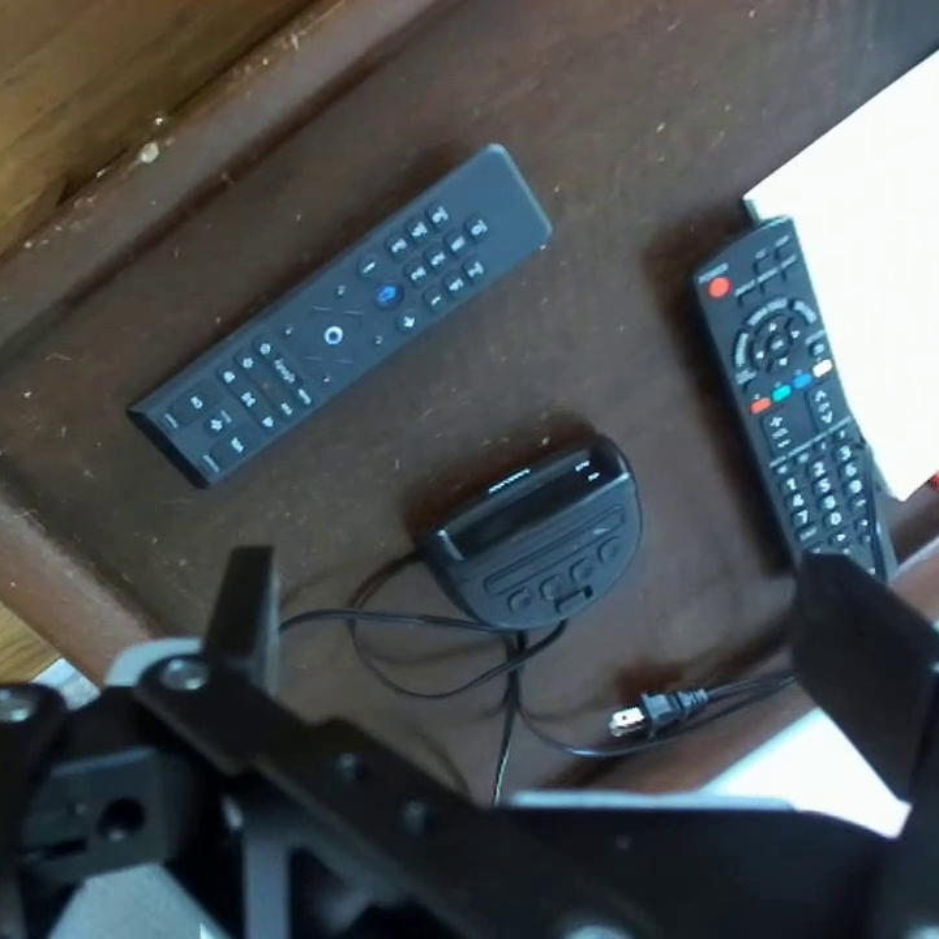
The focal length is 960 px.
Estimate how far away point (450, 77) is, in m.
0.367
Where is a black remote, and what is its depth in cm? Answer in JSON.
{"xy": [467, 230], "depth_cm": 36.6}
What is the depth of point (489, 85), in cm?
37.2
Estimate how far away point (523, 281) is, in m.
0.408
